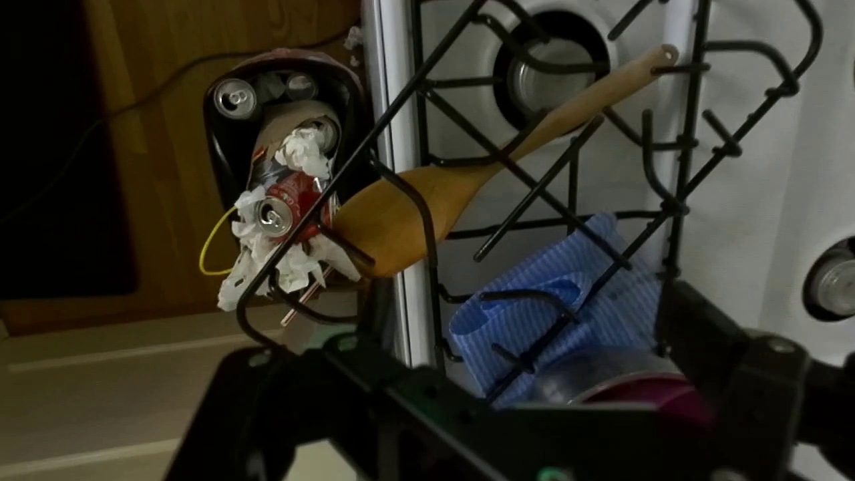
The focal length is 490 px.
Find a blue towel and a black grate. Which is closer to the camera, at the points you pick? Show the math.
Blue towel: pixel (562, 269), depth: about 40.3 cm
Black grate: pixel (419, 85), depth: about 34.7 cm
Depths: 34.7 < 40.3
Closer: black grate
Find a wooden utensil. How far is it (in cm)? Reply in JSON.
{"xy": [378, 219], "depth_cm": 38.3}
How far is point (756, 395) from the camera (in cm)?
9.1
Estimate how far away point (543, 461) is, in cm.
7.2
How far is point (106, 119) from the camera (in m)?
1.19
